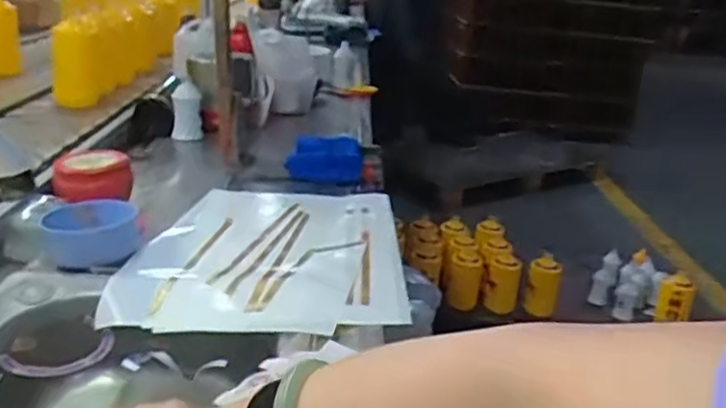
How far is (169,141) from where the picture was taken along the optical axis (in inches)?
51.95

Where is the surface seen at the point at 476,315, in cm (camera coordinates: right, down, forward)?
(33.0, 32.5, 201.4)

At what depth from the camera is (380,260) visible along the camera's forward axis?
0.862m

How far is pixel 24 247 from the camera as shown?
878 mm

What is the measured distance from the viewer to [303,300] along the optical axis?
761 mm

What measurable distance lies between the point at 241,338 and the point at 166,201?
0.537m

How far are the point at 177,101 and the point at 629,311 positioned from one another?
4.864 feet

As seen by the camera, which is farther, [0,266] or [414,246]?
[414,246]

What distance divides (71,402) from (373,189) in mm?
572

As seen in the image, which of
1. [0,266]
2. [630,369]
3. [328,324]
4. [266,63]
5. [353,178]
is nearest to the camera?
[630,369]

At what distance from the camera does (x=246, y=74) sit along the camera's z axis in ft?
4.590

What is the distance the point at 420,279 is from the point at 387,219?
0.412 m

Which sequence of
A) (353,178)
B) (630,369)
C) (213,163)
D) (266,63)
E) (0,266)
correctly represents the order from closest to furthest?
(630,369)
(0,266)
(353,178)
(213,163)
(266,63)

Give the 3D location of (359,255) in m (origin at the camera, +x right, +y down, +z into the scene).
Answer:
(-0.004, 0.065, 0.867)

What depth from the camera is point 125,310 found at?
0.768 m

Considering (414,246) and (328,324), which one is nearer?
(328,324)

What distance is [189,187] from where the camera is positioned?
3.962 feet

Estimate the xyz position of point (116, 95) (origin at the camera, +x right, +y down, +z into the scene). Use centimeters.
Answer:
(-57.4, -25.3, 161.0)

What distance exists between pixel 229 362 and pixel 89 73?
3.310ft

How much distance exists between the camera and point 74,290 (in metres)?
0.747

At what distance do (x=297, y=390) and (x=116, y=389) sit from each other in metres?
0.385

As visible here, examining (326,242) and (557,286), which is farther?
(557,286)

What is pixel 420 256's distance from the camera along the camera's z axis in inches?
79.03
